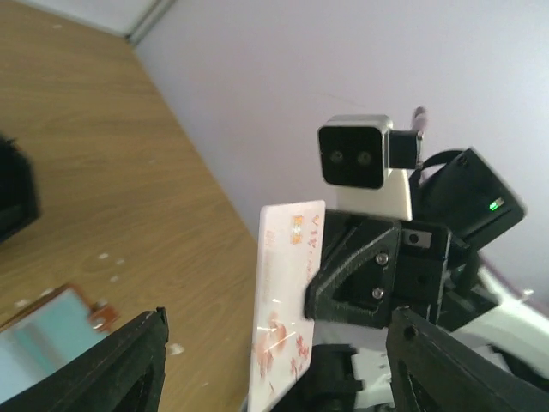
Any idea how far the surface at x=193, y=35 is from the surface at x=487, y=233? Give it in inches.
28.1

What is the distance between the surface at x=231, y=132 and the surface at x=87, y=345, measured point to point? Give it in inches.
20.8

how far is the surface at x=201, y=98 from the surface at x=67, y=197 in real life
Give it in inches.
17.0

